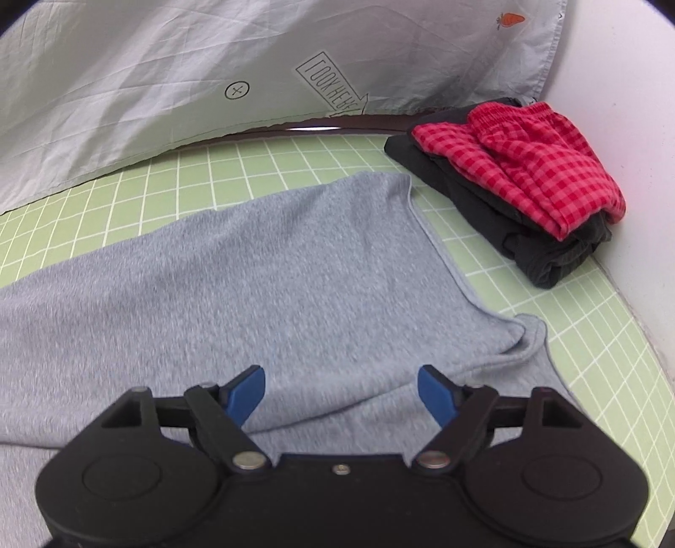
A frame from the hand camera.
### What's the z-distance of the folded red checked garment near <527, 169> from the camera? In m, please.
0.239 m.

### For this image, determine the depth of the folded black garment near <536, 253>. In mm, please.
It's 264 mm away.

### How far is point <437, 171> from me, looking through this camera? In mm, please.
It's 338 mm away.

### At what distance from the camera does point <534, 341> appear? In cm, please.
The camera is 23.2 cm from point <534, 341>.

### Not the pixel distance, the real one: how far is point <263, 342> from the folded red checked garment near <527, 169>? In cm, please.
roughly 26.9 cm

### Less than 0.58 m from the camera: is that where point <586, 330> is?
yes

